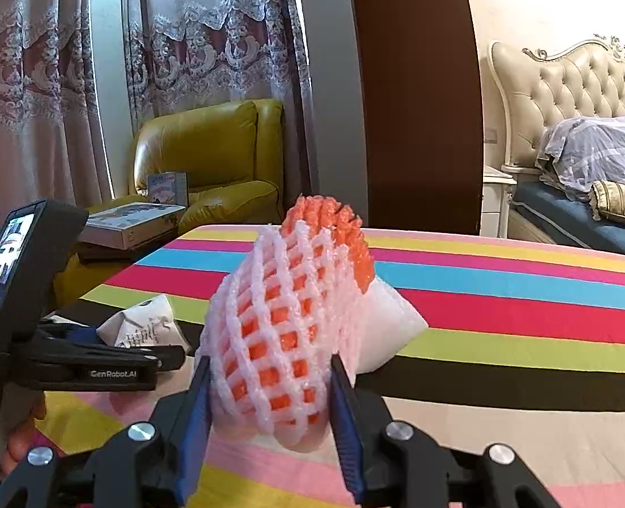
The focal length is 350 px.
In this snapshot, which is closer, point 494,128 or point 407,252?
point 407,252

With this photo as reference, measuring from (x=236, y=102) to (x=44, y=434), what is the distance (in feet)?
5.517

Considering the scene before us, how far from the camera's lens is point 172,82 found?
1769mm

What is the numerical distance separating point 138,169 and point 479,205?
63.40 inches

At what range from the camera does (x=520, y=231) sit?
1553mm

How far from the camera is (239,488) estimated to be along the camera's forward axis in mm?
154

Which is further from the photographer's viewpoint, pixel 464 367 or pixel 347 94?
pixel 347 94

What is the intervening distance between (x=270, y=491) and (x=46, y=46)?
185.7 centimetres

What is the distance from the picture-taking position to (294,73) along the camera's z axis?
5.324ft

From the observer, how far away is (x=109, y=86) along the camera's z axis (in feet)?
5.037

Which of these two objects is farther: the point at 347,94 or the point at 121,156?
the point at 121,156

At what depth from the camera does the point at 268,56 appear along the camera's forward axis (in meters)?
1.630

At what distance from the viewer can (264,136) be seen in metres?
1.560

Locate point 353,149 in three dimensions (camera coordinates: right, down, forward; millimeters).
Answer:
(196, -480, 1552)

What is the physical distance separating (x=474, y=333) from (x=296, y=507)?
0.660ft

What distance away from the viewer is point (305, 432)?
0.100 m

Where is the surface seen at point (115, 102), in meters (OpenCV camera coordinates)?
(-1.073, -0.883, 1.597)

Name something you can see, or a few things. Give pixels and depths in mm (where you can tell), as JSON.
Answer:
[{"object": "white foam sheet", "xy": [392, 322]}, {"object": "white-and-orange foam fruit net", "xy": [273, 316]}, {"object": "bed", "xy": [612, 230]}, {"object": "yellow armchair", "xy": [216, 158], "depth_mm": 1550}]
